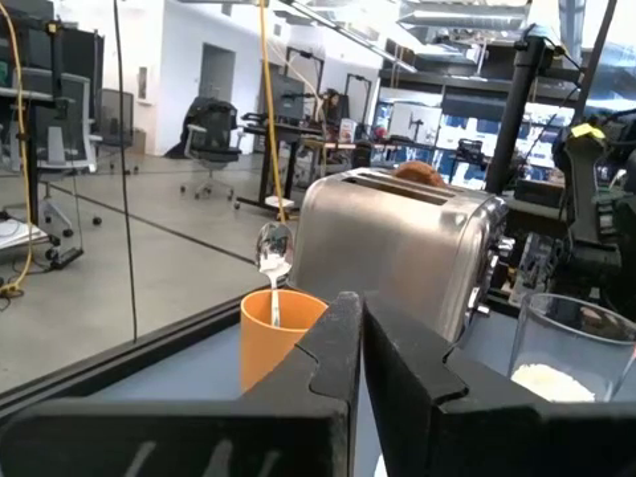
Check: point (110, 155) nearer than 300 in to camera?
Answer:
yes
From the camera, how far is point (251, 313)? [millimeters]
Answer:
386 mm
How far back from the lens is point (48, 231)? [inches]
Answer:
110.5 in
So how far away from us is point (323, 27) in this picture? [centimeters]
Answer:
488.4 cm
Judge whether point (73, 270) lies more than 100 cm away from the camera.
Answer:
yes
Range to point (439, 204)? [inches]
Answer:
20.8 in
